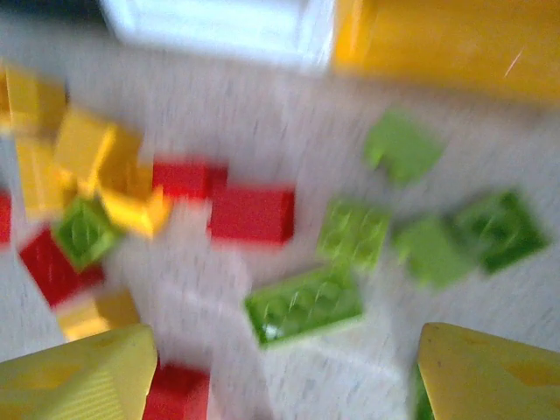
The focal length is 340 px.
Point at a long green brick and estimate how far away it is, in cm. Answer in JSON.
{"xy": [304, 303], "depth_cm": 19.3}
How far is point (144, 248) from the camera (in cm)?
22.7
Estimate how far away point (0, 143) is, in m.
0.25
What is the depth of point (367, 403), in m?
0.20
